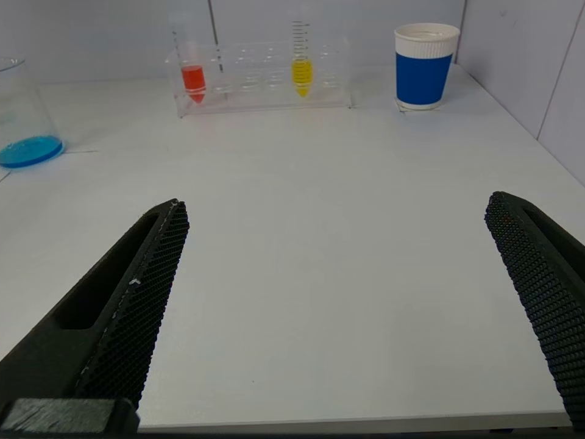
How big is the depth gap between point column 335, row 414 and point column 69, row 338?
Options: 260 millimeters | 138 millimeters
138 millimeters

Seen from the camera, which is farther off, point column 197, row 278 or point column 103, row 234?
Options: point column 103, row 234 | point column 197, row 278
point column 103, row 234

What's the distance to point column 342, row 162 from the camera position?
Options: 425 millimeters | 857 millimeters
425 millimeters

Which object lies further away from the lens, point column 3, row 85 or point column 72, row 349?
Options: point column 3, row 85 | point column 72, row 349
point column 3, row 85

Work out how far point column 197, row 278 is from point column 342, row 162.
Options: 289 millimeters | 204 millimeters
204 millimeters

